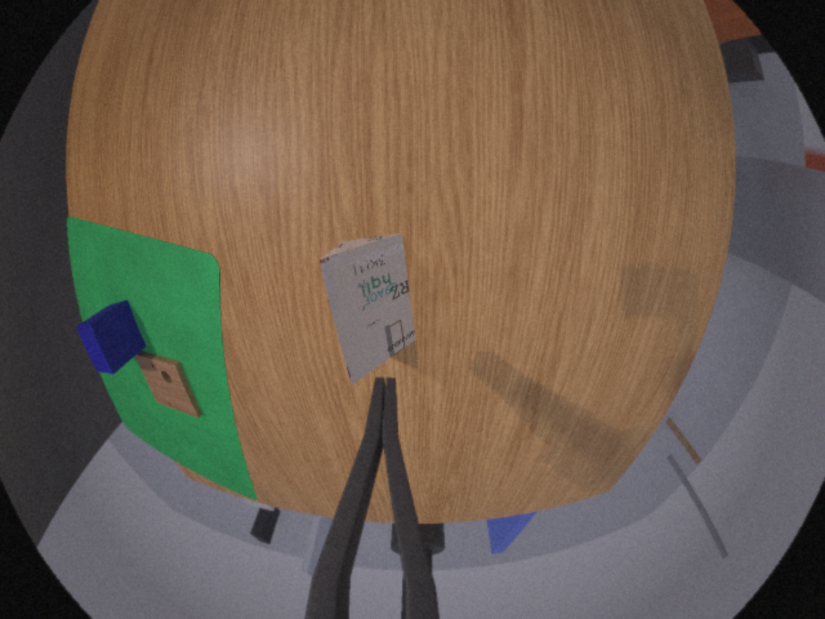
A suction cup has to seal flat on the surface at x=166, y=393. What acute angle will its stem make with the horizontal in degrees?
roughly 90 degrees
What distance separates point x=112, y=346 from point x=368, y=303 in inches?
roughly 10 in
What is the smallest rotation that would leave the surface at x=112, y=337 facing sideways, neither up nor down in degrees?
roughly 0 degrees
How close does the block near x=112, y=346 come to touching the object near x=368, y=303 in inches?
roughly 10 in
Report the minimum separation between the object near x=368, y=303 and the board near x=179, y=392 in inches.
roughly 8 in
